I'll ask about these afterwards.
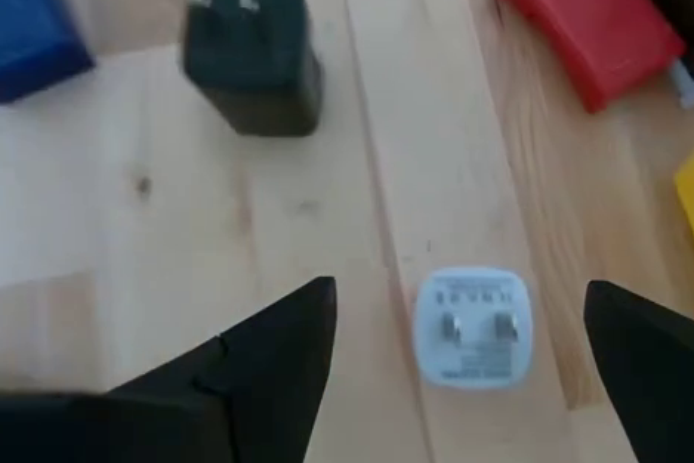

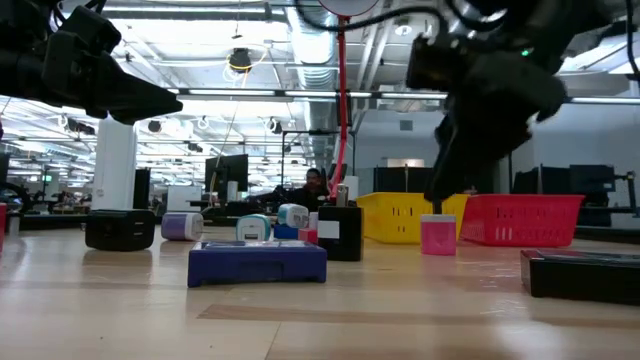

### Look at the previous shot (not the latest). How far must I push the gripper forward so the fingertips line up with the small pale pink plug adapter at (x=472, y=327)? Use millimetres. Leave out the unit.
6

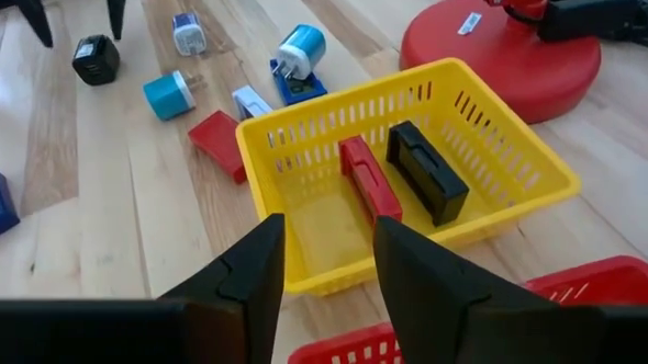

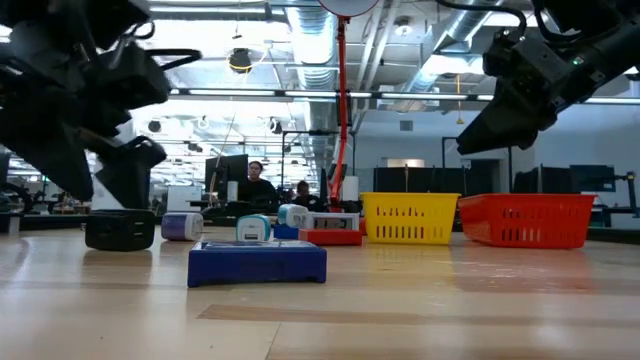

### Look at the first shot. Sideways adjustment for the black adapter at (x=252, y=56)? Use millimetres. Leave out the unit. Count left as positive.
+54

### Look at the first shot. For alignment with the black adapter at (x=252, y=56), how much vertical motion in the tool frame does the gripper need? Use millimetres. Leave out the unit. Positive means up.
+51

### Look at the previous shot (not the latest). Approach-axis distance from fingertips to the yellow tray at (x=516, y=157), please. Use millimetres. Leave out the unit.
94

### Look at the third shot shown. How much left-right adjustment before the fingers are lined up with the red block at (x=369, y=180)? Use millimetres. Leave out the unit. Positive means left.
-32

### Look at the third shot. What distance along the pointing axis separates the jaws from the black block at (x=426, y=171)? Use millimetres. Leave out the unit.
102

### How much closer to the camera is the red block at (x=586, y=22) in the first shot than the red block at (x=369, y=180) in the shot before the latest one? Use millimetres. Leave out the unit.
54

